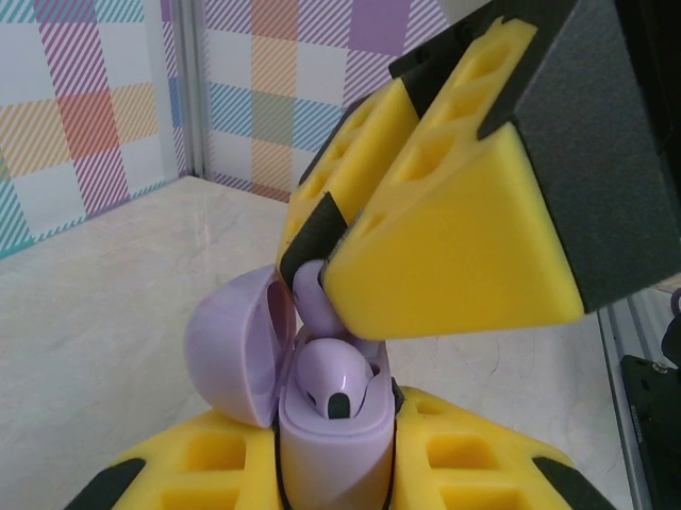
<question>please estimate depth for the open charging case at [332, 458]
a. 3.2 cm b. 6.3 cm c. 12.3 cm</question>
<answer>b</answer>
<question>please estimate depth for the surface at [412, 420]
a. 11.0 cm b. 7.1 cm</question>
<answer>b</answer>
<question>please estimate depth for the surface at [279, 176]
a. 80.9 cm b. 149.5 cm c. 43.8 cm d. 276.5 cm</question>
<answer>a</answer>
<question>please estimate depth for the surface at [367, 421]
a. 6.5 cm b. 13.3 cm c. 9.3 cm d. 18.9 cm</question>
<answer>a</answer>
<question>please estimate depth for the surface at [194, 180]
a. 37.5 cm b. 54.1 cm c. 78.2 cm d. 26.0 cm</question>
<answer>c</answer>
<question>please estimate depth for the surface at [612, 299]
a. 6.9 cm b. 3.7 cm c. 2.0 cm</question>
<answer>a</answer>
